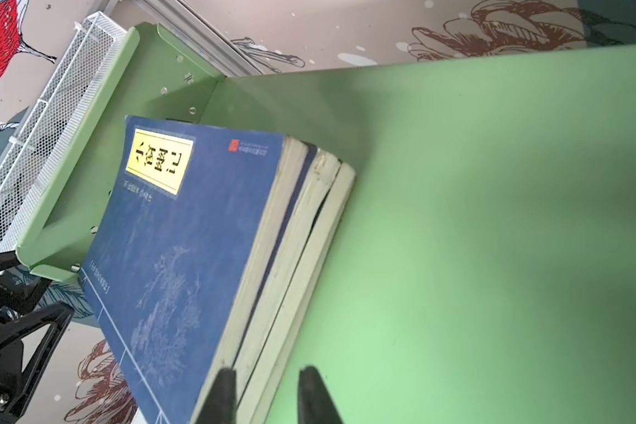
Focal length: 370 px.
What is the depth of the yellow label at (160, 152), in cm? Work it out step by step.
Physical size ~ 3.0 cm
Opposite edges: (152, 183), (165, 135)
Apparent size = sqrt((165 - 152)**2 + (183 - 135)**2) = 50 px
Distance = focal length * physical size / apparent size = 370 * 3.0 / 50 = 22.2 cm
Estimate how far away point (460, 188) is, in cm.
14.3
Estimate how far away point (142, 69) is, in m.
0.299
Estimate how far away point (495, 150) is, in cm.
14.0
